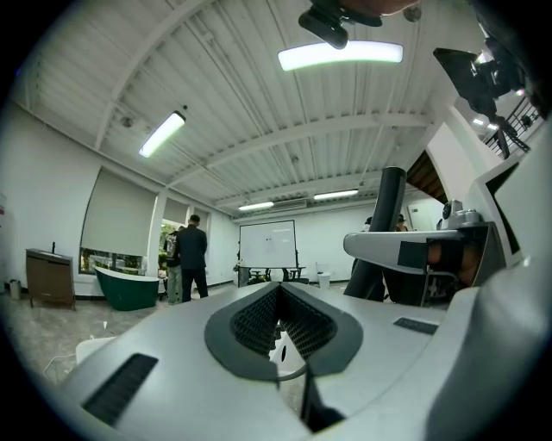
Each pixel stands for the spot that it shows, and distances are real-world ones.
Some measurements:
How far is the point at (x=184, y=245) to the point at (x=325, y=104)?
2.88 metres
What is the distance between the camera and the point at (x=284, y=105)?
1.39 metres
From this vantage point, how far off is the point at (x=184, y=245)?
1.75 metres
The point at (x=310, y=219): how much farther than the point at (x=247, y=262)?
1.94 metres
